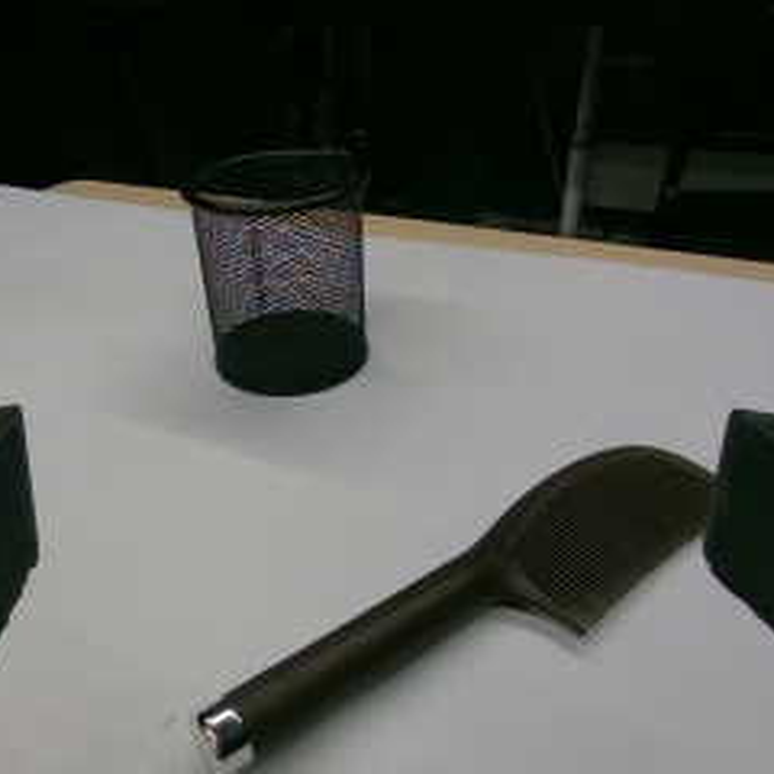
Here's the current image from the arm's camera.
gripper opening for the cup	75 mm
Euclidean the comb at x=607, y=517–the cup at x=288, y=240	170 mm
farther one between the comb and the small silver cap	the comb
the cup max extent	126 mm
